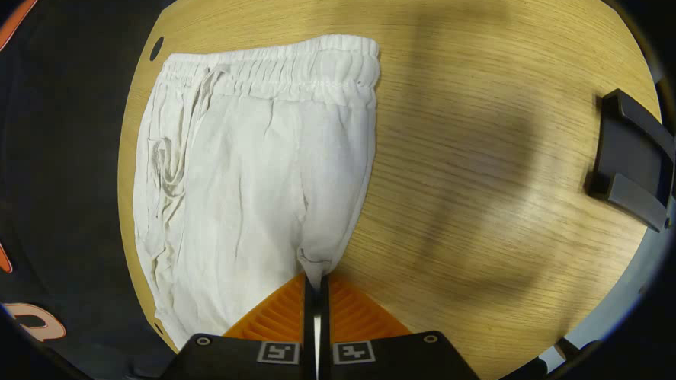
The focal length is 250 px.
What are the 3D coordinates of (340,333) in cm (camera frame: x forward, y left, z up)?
(7.9, -0.3, -6.3)

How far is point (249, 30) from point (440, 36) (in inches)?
6.37

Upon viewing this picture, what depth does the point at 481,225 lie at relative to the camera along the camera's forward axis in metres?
0.100

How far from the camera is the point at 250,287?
0.153m

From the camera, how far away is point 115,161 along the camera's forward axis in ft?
1.299

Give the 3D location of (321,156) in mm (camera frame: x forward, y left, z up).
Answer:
(123, 8, 19)

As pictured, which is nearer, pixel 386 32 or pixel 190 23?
pixel 386 32

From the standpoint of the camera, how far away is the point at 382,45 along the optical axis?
111 millimetres

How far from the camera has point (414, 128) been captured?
0.110m

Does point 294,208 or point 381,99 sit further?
point 294,208

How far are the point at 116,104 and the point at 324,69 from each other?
55.3 centimetres

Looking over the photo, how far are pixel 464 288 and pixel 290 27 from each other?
0.723 ft

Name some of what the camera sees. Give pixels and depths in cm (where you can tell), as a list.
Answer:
- table (494, 120): 9.1 cm
- mount (631, 158)
- trousers (257, 174): 14.7 cm
- waistband (273, 71): 14.2 cm

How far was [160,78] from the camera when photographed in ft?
0.737

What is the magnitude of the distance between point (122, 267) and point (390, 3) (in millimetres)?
849

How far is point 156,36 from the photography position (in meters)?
0.293

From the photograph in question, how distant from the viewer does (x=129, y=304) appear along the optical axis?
496 millimetres

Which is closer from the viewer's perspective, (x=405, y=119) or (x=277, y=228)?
(x=405, y=119)
